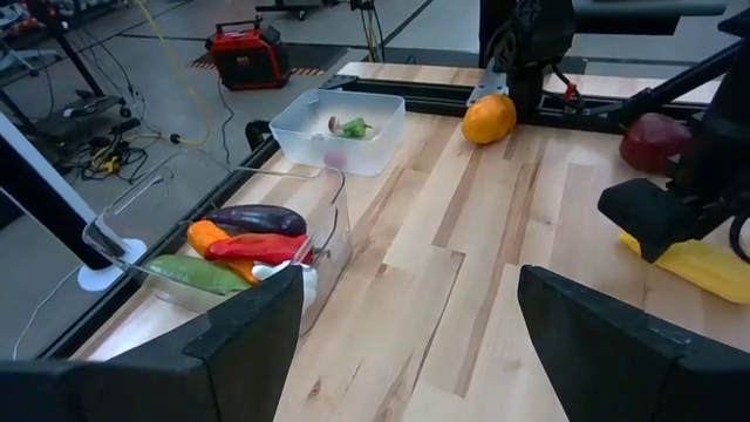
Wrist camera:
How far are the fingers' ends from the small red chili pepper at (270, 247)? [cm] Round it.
34 cm in a straight line.
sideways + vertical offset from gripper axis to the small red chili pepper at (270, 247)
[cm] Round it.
Move the gripper 13 cm left and 12 cm down.
